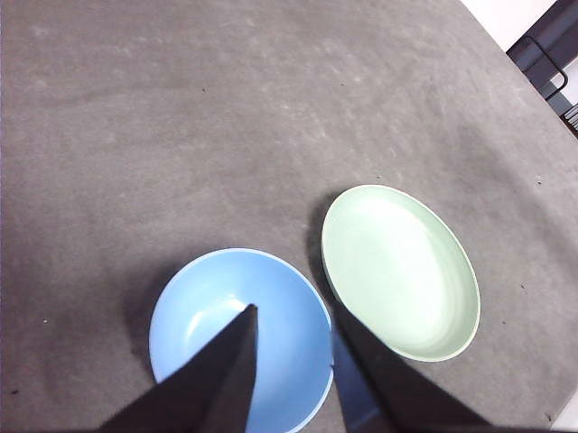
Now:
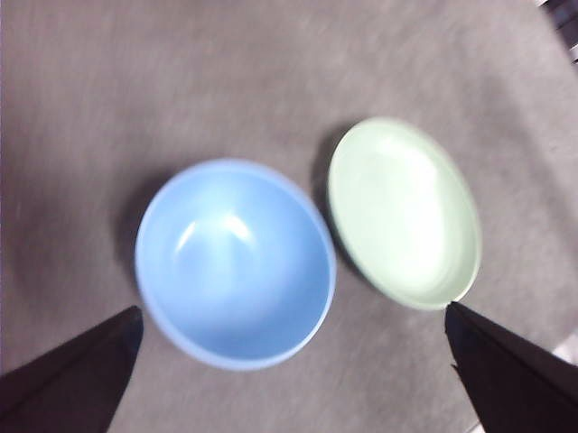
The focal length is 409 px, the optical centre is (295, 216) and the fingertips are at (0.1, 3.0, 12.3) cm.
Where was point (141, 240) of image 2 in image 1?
[153, 335]
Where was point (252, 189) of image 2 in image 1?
[252, 269]
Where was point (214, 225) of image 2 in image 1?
[219, 310]
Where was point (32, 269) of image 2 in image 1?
[60, 376]
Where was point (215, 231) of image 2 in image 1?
[220, 315]
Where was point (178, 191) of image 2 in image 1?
[183, 283]
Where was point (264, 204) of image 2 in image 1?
[263, 281]
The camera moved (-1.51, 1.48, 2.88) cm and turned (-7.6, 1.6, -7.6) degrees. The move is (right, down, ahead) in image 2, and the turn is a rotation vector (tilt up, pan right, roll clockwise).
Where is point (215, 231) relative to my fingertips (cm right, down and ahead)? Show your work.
In image 1: (220, 315)
Lens distortion: small
With the camera's turn undone = (220, 315) rotated by (7.6, -1.6, 7.6) degrees = (201, 248)
Disparity in y = 248 − 231 = 17 px
Pixels from centre = 248 − 216 = 32 px
Depth = (focal length × move down − pixels from centre × move ahead) / disparity = (409 × 1.48 − 32 × 2.88) / 17 = (605.32 − 92.16) / 17 = 513.16 / 17 = 30.2 cm
Right of the camera = (x − centre x) × depth / focal length = (215 − 295) × 30.2 / 409 = -5.9 cm
Down from the camera = (y − centre y) × depth / focal length = (231 − 216) × 30.2 / 409 = 1.1 cm
Offset = (right, down, depth) − fingertips = (-5.9, 1.1, 30.2) − (0.1, 3.0, 12.3) = (-6.0, -1.9, 17.9) cm
Is that point where the fingertips would close? no
